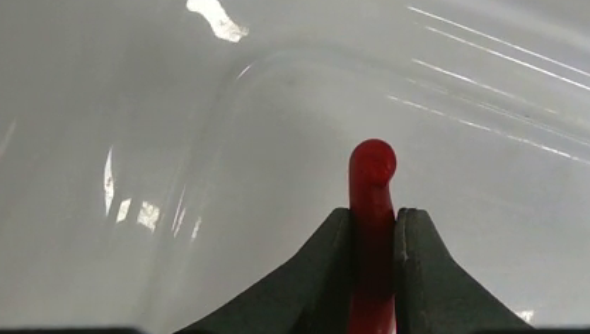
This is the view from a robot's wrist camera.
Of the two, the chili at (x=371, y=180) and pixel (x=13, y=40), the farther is pixel (x=13, y=40).
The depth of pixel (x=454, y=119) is 7.4 in.
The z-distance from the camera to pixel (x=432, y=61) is 7.1 in.
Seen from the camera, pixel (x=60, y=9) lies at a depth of 6.9 in.
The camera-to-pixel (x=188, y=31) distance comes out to 7.0 in.
